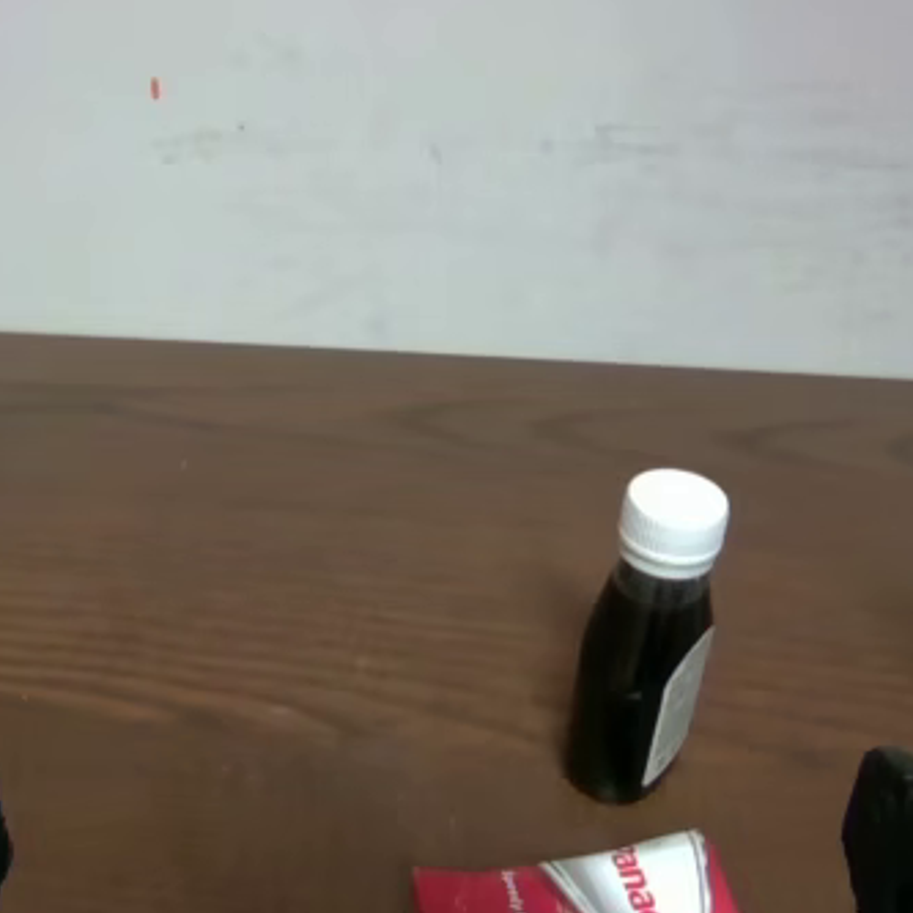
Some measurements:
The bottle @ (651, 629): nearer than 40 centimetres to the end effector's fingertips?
yes
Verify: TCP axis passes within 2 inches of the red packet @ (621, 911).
no
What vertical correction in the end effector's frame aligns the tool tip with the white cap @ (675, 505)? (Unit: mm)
46 millimetres down
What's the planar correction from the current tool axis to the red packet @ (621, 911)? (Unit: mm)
57 millimetres right, 128 millimetres down
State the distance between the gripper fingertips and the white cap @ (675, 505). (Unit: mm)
181 millimetres
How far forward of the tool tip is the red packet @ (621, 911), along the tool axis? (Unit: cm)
8.6 centimetres
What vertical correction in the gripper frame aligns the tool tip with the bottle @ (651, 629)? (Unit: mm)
85 millimetres down
